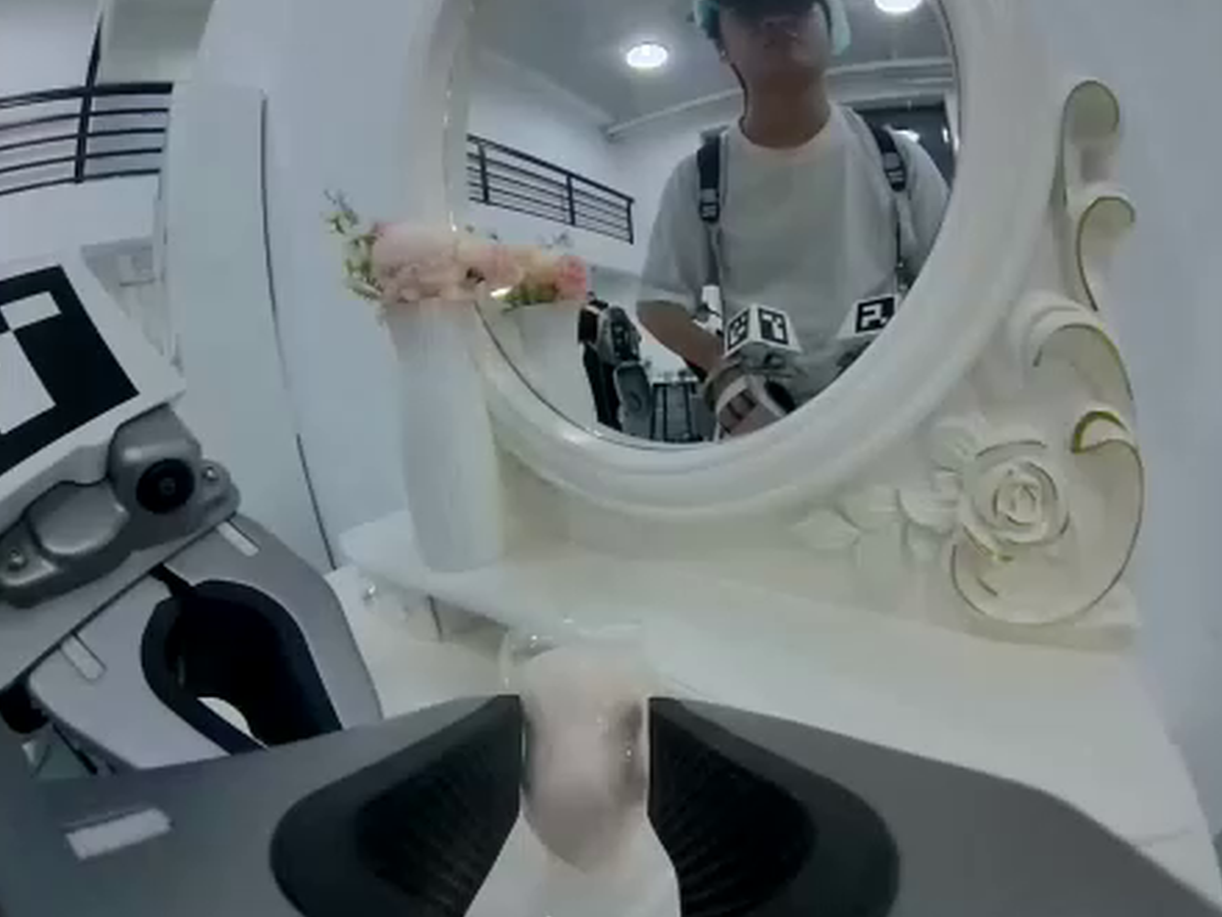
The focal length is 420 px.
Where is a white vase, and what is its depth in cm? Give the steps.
Position in the image: (448, 457)
Edge pixels: (432, 305), (462, 567)
Size in pixels = √((462 − 432)² + (567 − 305)²) = 264 px
Actual size ≈ 23.2 cm
Distance from the camera = focal length × actual size / size in pixels = 420 × 23.2 / 264 = 36.9 cm
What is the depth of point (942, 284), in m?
0.168
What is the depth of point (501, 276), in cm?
32.4
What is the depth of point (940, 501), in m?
0.204
